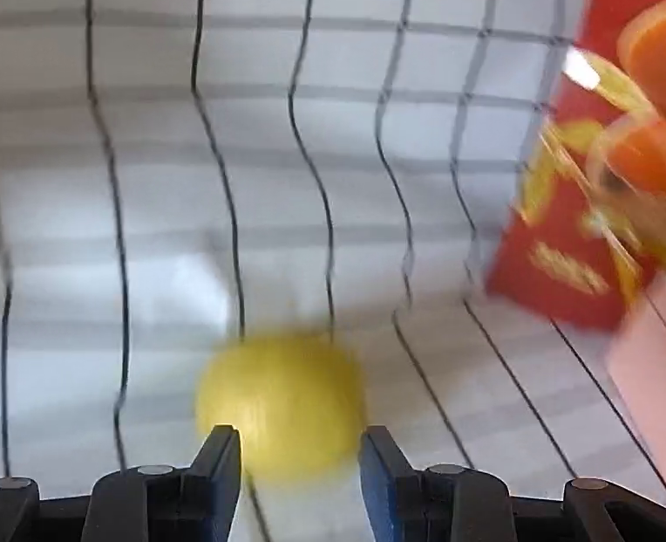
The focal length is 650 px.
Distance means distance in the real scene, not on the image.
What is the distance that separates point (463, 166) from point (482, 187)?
16 mm

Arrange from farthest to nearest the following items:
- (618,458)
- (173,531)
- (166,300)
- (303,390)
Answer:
(618,458)
(166,300)
(303,390)
(173,531)

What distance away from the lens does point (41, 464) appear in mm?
227

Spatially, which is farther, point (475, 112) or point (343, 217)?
point (475, 112)

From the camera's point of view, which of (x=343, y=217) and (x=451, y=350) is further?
(x=451, y=350)

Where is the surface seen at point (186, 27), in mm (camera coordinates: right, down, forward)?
(-61, -104, 259)

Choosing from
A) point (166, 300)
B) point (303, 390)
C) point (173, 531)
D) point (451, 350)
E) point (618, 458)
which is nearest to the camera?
point (173, 531)

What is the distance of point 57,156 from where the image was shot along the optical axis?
0.227 metres

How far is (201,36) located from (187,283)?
107 millimetres

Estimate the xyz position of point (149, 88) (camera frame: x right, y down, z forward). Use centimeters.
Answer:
(-8.0, -8.0, 27.1)

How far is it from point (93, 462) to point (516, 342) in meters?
0.216

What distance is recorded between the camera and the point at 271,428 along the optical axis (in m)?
0.218

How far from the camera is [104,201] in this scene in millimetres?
234

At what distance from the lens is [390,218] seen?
1.011 feet

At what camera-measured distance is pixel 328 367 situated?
0.229 meters

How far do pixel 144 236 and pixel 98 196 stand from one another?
2.3 cm

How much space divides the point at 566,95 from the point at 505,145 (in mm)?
73

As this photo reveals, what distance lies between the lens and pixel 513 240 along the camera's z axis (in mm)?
333

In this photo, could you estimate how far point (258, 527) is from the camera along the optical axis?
23.0cm

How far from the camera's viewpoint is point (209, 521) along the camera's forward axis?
10.0cm

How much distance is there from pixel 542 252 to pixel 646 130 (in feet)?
0.284

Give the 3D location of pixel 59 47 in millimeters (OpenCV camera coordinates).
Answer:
(-113, -94, 245)

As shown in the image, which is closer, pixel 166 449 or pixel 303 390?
pixel 303 390
